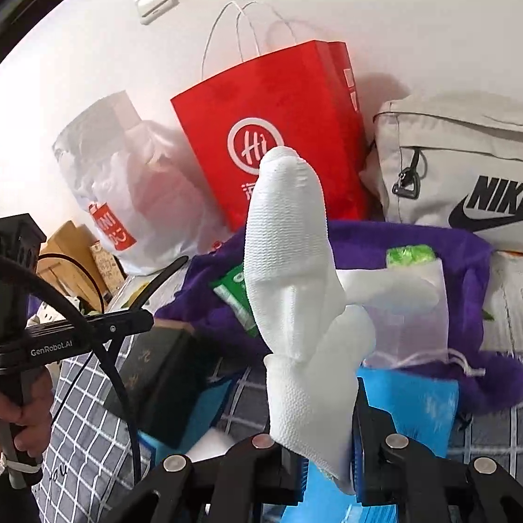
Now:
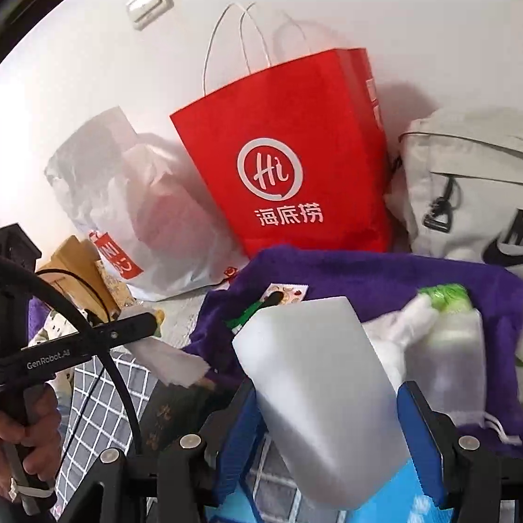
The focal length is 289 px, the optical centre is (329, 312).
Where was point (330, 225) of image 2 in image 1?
hidden
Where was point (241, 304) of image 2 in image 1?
[224, 267]
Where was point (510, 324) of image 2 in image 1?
[474, 277]
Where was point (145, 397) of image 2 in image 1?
[127, 353]
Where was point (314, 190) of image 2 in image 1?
hidden
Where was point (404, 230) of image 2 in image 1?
[378, 203]
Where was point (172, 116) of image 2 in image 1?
[172, 100]
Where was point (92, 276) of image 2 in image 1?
[87, 260]
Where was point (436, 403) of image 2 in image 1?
[402, 344]
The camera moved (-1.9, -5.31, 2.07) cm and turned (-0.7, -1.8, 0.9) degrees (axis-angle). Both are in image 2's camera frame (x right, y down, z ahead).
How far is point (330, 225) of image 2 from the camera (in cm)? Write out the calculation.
Same point in image 1: hidden, so can't triangulate
Estimated depth ≈ 34.3 cm
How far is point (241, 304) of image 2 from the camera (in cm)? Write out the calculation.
Same point in image 1: (224, 267)
Lens distortion: too large to triangulate
Estimated depth ≈ 36.8 cm
